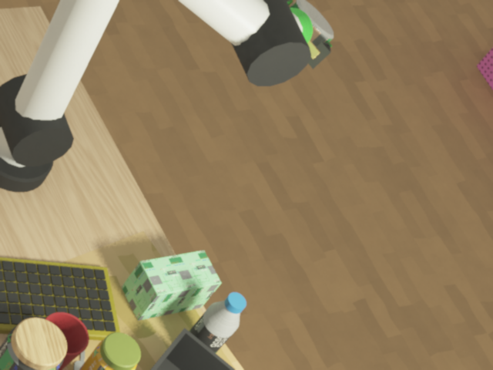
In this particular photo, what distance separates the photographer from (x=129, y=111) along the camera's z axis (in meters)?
3.915

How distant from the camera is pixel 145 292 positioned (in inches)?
92.52

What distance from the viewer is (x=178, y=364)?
92.46 inches

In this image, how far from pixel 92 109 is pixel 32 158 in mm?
266

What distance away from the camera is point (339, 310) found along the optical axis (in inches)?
151.06

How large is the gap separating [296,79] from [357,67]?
0.255m

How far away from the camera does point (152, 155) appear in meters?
3.857

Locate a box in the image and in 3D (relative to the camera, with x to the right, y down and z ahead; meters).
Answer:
(170, 284), at (-0.116, 0.153, 2.352)

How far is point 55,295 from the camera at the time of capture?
2.311 metres

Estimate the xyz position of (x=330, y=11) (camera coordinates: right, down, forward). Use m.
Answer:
(0.250, -0.517, 4.589)

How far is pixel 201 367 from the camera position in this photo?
2.329 meters

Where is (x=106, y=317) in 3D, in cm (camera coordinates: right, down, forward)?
(-21.2, 20.2, 232.8)

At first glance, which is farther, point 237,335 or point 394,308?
point 394,308

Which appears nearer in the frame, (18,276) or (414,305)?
(18,276)

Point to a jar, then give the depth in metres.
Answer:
[33, 346], 2.092 metres

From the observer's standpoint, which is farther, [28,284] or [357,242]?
[357,242]

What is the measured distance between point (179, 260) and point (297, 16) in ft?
1.394

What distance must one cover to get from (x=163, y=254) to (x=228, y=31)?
0.480 meters

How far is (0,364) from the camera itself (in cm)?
211.3
